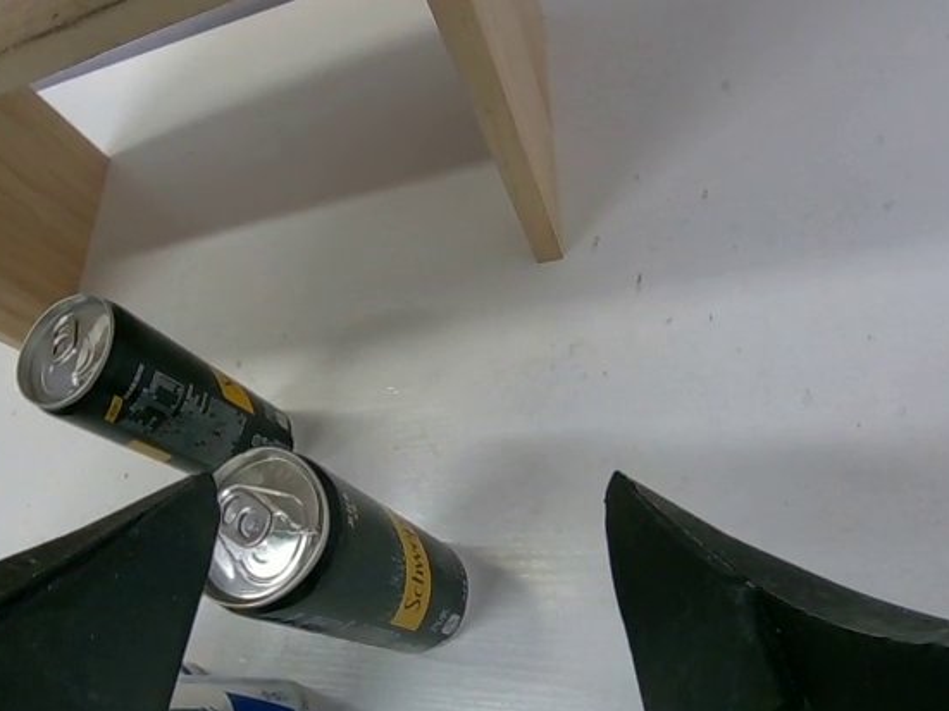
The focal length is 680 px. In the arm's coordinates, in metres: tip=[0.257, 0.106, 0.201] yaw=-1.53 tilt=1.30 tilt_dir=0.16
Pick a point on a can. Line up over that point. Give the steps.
Can: at (99, 369)
Going straight down, the gripper lands at: (587, 600)
Error right in the picture ≈ -0.164 m
Error up in the picture ≈ 0.081 m
Picture right, in the arm's axes = (cos(yaw), sin(yaw)) = (cos(-1.53), sin(-1.53)) = (0.041, -0.999)
Picture up, in the arm's axes = (-sin(yaw), cos(yaw)) = (0.999, 0.041)
Move = error right * picture right + error up * picture up = -0.164 * (0.041, -0.999) + 0.081 * (0.999, 0.041) = (0.074, 0.167) m
Target = tip + move = (0.257, 0.106) + (0.074, 0.167) = (0.331, 0.273) m
Length of the move = sqrt(0.074^2 + 0.167^2) = 0.183 m
Lined up already (within 0.02 m)? 0.183 >= 0.02, so no
